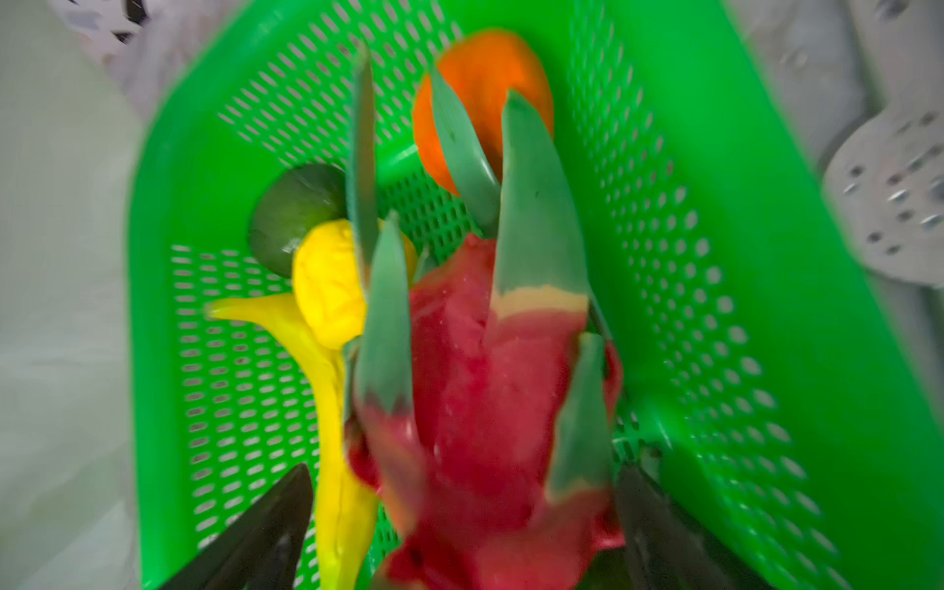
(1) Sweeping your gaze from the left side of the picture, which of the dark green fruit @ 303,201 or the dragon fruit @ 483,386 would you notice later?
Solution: the dragon fruit
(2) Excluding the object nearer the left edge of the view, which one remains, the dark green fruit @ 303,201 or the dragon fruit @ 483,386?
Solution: the dragon fruit
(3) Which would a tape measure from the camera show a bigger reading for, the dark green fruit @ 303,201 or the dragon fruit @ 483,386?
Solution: the dark green fruit
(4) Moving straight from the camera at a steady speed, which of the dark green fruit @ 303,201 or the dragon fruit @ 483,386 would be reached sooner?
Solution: the dragon fruit
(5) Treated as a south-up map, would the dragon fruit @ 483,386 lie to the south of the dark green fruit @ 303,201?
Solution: no
